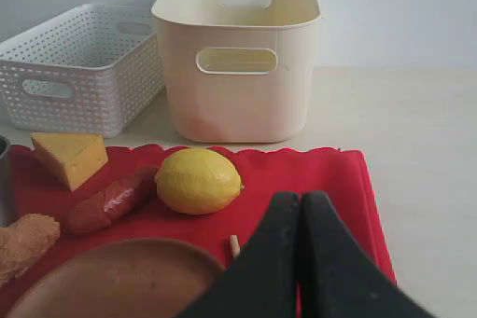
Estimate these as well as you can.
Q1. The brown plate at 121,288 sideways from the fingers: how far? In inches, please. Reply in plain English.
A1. Relative to the jaws, the side-to-side position of the brown plate at 121,288 is 4.9 inches to the left.

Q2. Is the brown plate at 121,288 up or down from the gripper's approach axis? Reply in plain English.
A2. In the gripper frame, the vertical direction toward the brown plate at 121,288 is down.

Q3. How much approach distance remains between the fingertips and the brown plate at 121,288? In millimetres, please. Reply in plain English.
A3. Counting only the direction the gripper points, the brown plate at 121,288 is ahead of the jaw tips by 162 millimetres.

